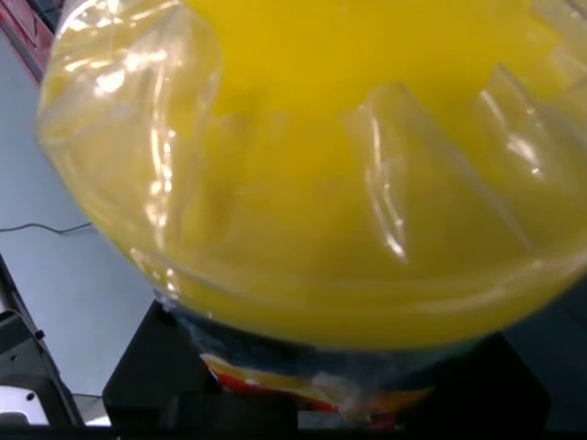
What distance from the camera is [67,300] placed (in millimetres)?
1205

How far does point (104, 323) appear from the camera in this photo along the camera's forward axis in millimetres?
1153

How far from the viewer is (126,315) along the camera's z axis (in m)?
1.154

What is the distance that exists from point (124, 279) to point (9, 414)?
88.0 cm

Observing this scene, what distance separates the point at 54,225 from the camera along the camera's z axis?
1343 mm

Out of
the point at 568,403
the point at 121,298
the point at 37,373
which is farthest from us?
the point at 121,298

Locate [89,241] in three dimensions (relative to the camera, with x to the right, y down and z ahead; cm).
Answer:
(-68.4, 7.2, 129.8)

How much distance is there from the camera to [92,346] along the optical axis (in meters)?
1.125

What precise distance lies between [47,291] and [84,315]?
0.579 feet

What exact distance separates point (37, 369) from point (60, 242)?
3.428 ft

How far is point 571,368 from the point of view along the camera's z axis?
22.6 cm

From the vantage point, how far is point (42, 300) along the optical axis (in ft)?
3.984

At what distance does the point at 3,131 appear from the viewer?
5.288ft

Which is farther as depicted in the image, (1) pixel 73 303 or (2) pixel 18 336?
(1) pixel 73 303

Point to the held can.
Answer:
(369,183)

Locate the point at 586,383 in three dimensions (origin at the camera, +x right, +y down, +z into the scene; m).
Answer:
(0.154, 0.086, 0.222)
